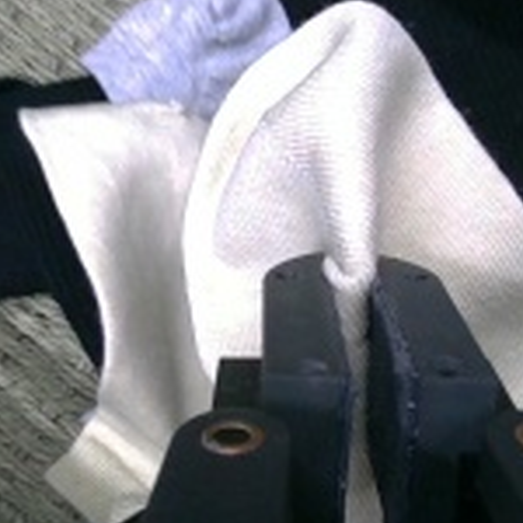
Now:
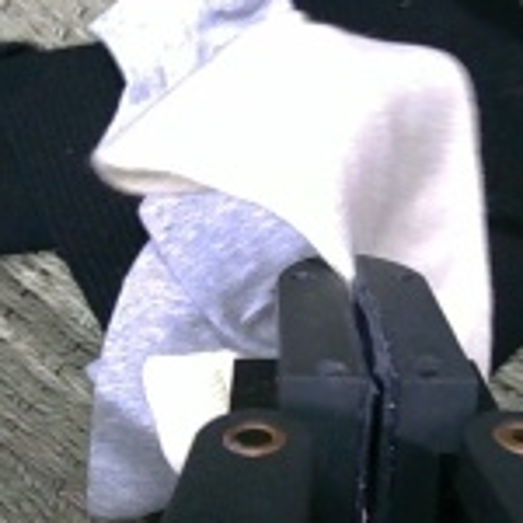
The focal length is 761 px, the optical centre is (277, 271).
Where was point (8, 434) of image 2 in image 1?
[6, 484]
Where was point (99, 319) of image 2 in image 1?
[96, 364]
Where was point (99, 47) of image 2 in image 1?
[91, 80]
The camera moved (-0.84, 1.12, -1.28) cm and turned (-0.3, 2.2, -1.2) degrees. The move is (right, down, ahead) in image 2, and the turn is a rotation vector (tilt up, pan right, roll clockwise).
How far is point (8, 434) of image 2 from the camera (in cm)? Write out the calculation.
Same point in image 1: (6, 484)
Lens distortion: small
With the camera's turn undone = (6, 484) rotated by (0.3, -2.2, 1.2) degrees = (-31, 477)
Parallax in y = 477 - 434 = 43 px
Pixels from centre = 477 - 271 = 206 px
Depth = (focal length * move down - pixels from centre * move ahead) / parallax = (761 * 1.12 - 206 * (-1.28)) / 43 = (852.32 - (-263.68)) / 43 = 1116 / 43 = 26.0 cm
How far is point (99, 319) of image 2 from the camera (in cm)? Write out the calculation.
Same point in image 1: (96, 364)
Lens distortion: small
With the camera's turn undone = (96, 364) rotated by (0.3, -2.2, 1.2) degrees = (63, 357)
Parallax in y = 357 - 319 = 38 px
Pixels from centre = 357 - 271 = 86 px
Depth = (focal length * move down - pixels from centre * move ahead) / parallax = (761 * 1.12 - 86 * (-1.28)) / 38 = (852.32 - (-110.08)) / 38 = 962.4 / 38 = 25.3 cm
